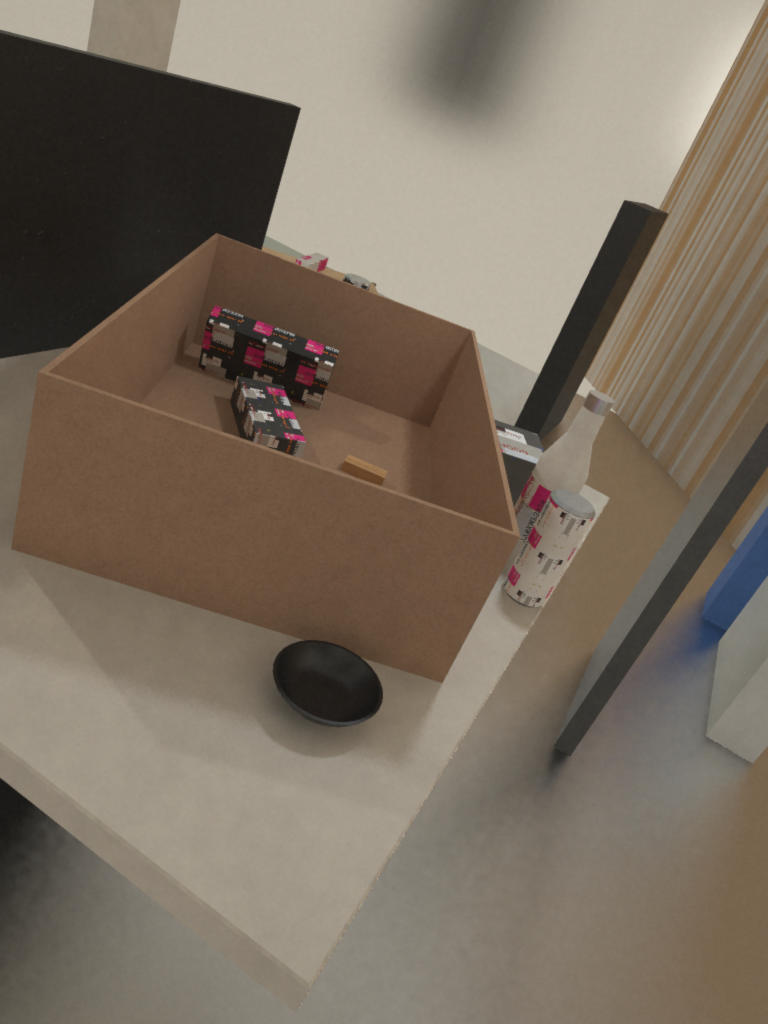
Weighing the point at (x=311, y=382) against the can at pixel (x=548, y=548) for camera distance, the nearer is the can at pixel (x=548, y=548).
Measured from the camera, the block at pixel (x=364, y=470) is one thousand three millimetres away.
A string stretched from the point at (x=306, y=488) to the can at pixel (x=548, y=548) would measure three hundred thirty-two millimetres.
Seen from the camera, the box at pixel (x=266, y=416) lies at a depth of nine hundred seventy-one millimetres.
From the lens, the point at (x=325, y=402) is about one thousand one hundred eighty millimetres away.
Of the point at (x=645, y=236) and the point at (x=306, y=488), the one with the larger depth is the point at (x=645, y=236).
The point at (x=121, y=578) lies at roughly six hundred eighty-four millimetres from the camera.
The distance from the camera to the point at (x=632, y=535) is three thousand six hundred four millimetres.
